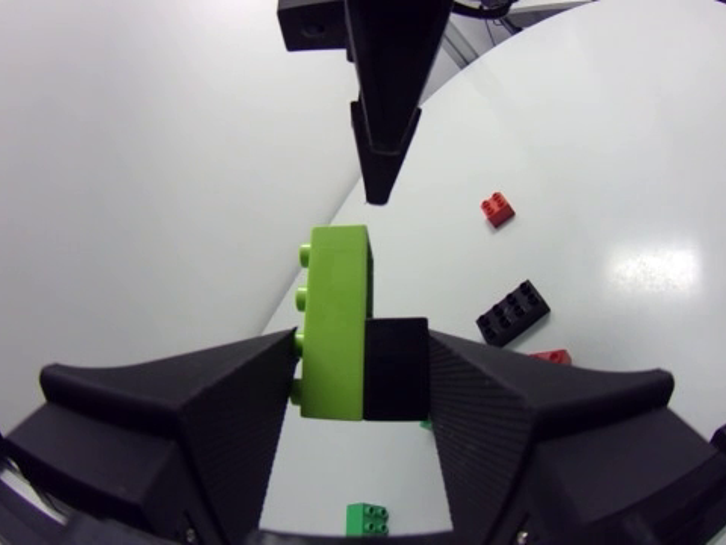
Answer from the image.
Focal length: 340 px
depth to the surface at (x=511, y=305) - 28 centimeters.
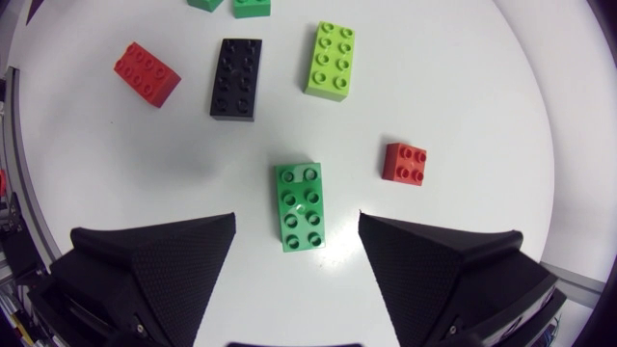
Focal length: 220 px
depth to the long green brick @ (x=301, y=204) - 15 centimeters.
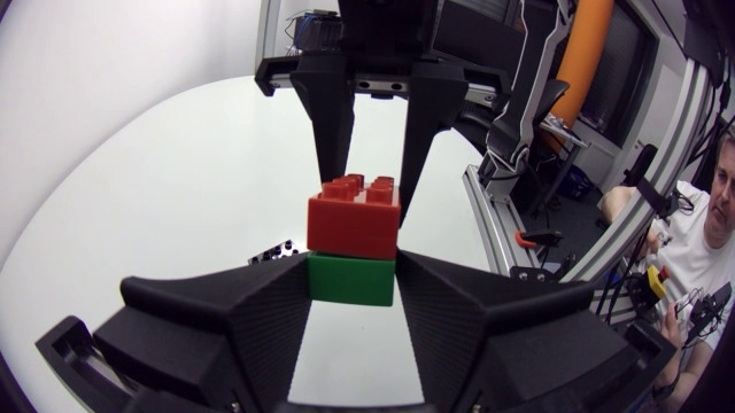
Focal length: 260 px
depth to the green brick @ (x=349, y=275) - 9 centimeters.
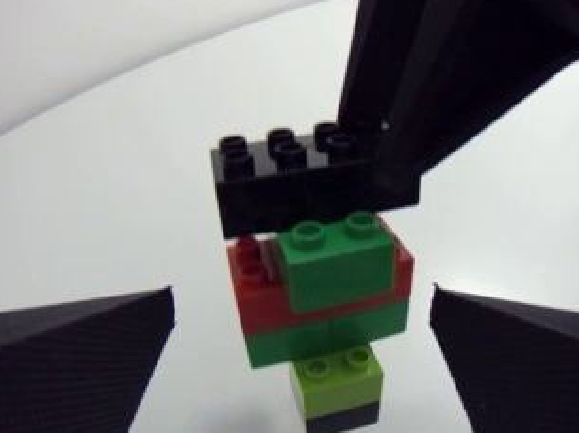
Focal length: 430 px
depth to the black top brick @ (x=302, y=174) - 12 centimeters.
